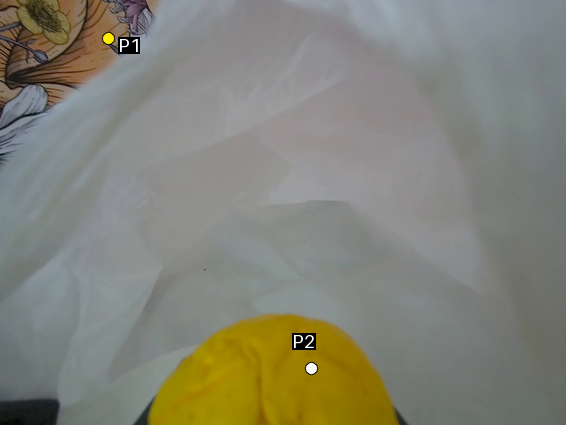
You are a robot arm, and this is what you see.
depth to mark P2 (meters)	0.050
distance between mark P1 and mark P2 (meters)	0.563
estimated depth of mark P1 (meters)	0.430
